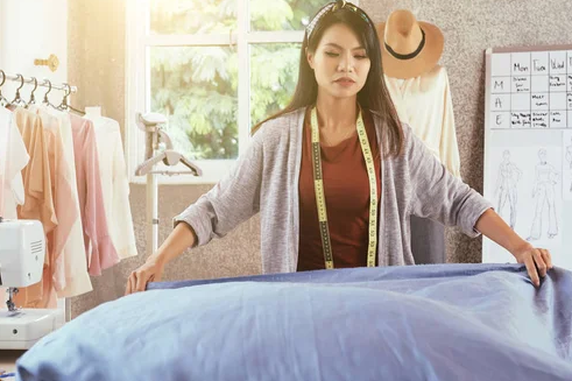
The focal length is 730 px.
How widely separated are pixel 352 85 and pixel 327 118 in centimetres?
15

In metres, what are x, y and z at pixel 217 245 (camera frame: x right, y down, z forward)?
(-0.36, 0.29, 3.88)

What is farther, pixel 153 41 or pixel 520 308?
pixel 153 41

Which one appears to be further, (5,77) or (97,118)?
(97,118)

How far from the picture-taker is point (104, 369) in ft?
2.24

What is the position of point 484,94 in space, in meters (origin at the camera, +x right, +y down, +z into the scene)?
(1.02, -0.49, 3.79)

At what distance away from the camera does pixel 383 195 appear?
6.05 ft

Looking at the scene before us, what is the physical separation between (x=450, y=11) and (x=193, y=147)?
5.00 feet

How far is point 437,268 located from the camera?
140cm

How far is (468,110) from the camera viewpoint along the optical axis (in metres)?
3.80

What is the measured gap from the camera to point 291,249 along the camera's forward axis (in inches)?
73.0

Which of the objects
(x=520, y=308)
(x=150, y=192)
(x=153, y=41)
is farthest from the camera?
(x=153, y=41)

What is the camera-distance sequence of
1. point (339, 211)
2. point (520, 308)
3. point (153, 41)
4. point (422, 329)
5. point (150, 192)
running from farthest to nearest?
point (153, 41) → point (150, 192) → point (339, 211) → point (520, 308) → point (422, 329)

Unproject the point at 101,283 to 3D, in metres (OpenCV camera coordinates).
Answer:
(-0.98, 0.50, 3.90)

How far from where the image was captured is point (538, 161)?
362 cm

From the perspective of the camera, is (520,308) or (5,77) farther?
(5,77)

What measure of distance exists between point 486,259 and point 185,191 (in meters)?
1.58

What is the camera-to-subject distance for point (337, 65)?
1.80 m

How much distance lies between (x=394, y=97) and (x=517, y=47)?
0.77 m

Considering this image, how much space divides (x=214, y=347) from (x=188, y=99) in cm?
341

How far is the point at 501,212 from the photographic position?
3.59 meters

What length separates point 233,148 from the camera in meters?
3.99

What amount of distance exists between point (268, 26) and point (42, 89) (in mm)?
1231
